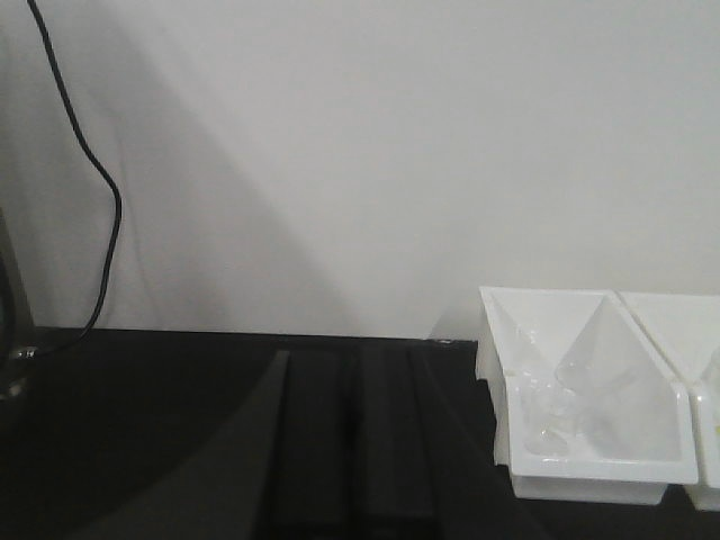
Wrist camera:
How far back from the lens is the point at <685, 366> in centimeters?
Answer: 52.5 centimeters.
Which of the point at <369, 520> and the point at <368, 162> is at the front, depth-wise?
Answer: The point at <369, 520>.
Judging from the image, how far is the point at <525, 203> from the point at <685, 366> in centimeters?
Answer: 24.8 centimeters.
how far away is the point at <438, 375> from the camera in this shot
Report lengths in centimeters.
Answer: 69.8 centimeters.
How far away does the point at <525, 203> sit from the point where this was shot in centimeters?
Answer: 68.0 centimeters.
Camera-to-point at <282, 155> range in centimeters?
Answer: 68.3 centimeters.
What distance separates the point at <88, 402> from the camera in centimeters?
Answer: 66.3 centimeters.
